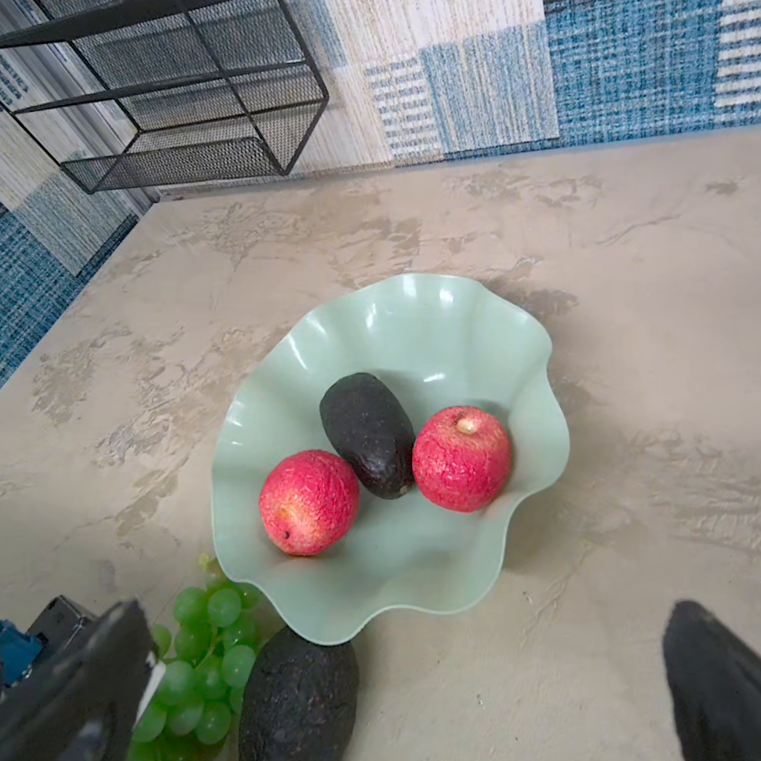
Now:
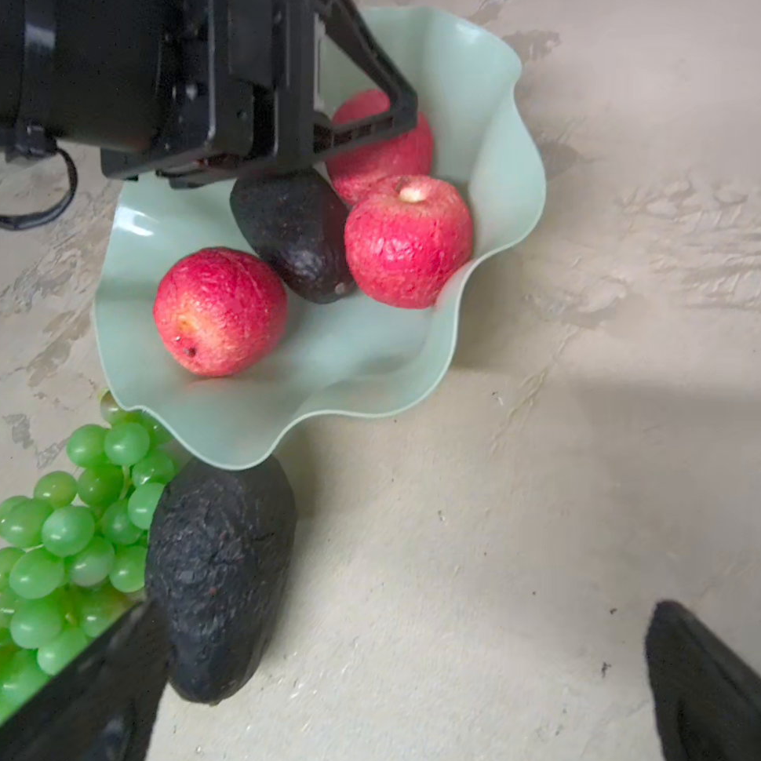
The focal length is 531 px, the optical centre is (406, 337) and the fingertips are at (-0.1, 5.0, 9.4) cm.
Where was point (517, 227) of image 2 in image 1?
[549, 470]
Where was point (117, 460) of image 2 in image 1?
[213, 622]
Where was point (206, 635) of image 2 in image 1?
out of view
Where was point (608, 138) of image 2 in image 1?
[615, 387]
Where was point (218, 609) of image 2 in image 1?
out of view
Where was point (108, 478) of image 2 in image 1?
[200, 636]
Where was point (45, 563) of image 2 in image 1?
[155, 711]
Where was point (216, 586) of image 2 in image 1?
[301, 746]
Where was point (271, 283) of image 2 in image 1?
[351, 481]
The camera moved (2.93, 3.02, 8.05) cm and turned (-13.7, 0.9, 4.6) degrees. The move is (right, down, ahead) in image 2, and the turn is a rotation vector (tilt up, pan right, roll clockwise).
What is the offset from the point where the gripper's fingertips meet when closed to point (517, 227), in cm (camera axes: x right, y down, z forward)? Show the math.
Match in image 1: (549, 470)
Lens distortion: small, but non-square pixels can throw off triangulation
Estimated depth ≈ 19.7 cm
Right of the camera ≈ 4.1 cm
Down from the camera ≈ -3.8 cm
Offset = (right, down, depth) - fingertips = (4.1, -3.8, 19.7) - (-0.1, 5.0, 9.4) = (4.2, -8.8, 10.3) cm
Would closing now pinch that exact spot? no
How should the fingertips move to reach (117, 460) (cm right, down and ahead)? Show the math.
Match in image 1: (213, 622)
Lens distortion: small
With the camera's turn undone = (213, 622) rotated by (13.7, -0.9, -4.6) degrees = (239, 489)
Disparity in x = 239 - 117 = 122 px
Pixels from centre = 239 - 406 = -167 px
Depth = (focal length · move right - pixels from centre · move ahead) / disparity = (531 · 2.93 - (-167) · 8.05) / 122 = (1555.83 - (-1344.35)) / 122 = 2900.18 / 122 = 23.8 cm
Right of the camera ≈ -13.0 cm
Down from the camera ≈ 5.2 cm
Offset = (right, down, depth) - fingertips = (-13.0, 5.2, 23.8) - (-0.1, 5.0, 9.4) = (-12.9, 0.2, 14.4) cm
Would closing now pinch that exact spot? no
